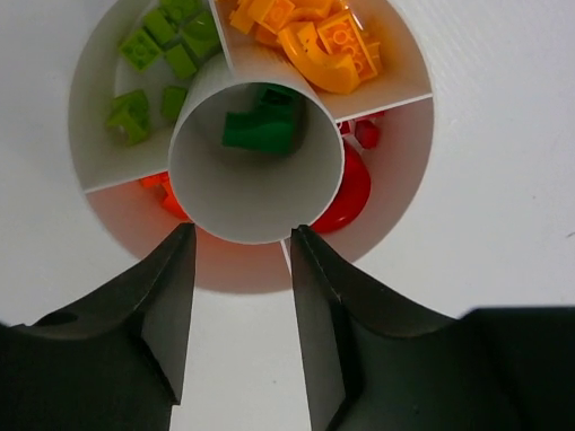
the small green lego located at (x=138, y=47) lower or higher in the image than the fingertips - higher
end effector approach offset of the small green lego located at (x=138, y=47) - 10.4 centimeters
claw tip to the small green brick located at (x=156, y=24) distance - 12.0 centimeters
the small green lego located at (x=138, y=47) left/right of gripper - left
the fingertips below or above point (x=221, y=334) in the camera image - above
